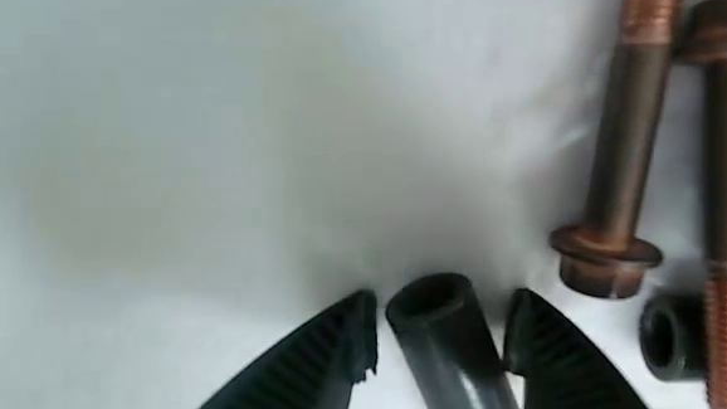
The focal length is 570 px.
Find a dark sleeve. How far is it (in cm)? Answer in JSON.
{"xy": [455, 366], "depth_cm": 12.2}
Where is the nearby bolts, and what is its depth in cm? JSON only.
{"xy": [621, 113], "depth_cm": 10.7}
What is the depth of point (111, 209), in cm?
11.9
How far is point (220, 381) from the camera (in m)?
0.14
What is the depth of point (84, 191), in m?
0.12
